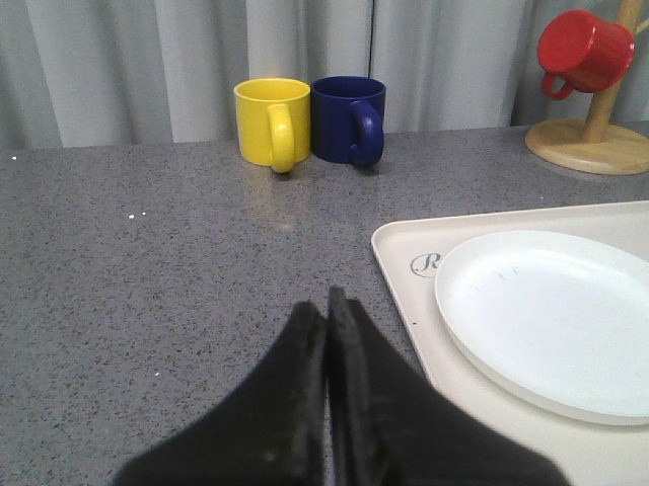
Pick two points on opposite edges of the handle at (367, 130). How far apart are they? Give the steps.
Actual span ~ 7.1 cm
Endpoints: (366, 167), (368, 102)
Span in the image = sqrt((368 - 366)**2 + (167 - 102)**2) = 65 px
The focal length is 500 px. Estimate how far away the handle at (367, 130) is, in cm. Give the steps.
Depth = focal length * actual span / span in the image = 500 * 7.1 / 65 = 54.6 cm
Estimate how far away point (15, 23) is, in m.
0.582
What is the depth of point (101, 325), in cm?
35.9
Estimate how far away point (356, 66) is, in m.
0.623
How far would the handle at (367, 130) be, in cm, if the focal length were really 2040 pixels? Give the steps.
Depth = focal length * actual span / span in the image = 2040 * 7.1 / 65 = 222.8 cm
